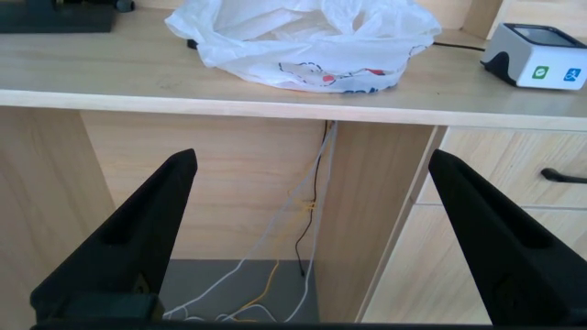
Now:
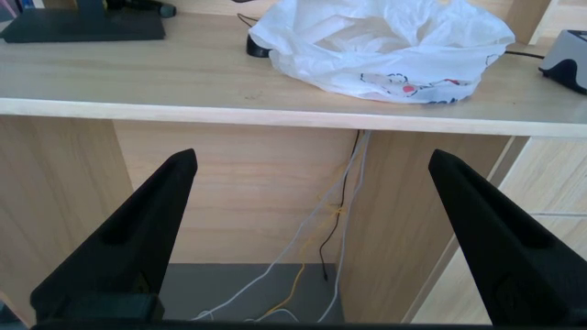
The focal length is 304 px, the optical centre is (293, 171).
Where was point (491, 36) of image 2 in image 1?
[420, 27]
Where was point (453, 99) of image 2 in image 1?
[373, 89]
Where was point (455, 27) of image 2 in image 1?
[385, 19]
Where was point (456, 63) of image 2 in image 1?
[373, 53]
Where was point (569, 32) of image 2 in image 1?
[504, 25]
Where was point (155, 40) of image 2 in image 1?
[101, 33]
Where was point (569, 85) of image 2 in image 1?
[502, 77]
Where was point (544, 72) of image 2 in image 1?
[485, 65]
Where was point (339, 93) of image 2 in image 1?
[260, 82]
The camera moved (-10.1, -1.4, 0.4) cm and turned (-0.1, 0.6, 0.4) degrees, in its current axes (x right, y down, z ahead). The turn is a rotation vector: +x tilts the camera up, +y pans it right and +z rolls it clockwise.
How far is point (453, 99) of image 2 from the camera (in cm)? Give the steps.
Match in image 1: (373, 89)
Lens distortion: small
Corrected for the turn = (373, 89) rotated by (0.1, -0.6, -0.4) degrees = (369, 88)
Parallax in x = 369 − 453 = -84 px
Pixels from centre = 369 − 293 = 76 px
Depth = (focal length × move right − pixels from centre × move ahead) / parallax = (304 × (-10.1) − 76 × 0.4) / (-84) = (-3070.4 − 30.4) / (-84) = -3100.8 / (-84) = 36.9 cm
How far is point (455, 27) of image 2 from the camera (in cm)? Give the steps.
Match in image 1: (385, 19)
Lens distortion: small
Corrected for the turn = (385, 19) rotated by (0.1, -0.6, -0.4) degrees = (381, 18)
Parallax in x = 381 − 455 = -74 px
Pixels from centre = 381 − 293 = 88 px
Depth = (focal length × move right − pixels from centre × move ahead) / parallax = (304 × (-10.1) − 88 × 0.4) / (-74) = (-3070.4 − 35.2) / (-74) = -3105.6 / (-74) = 42.0 cm
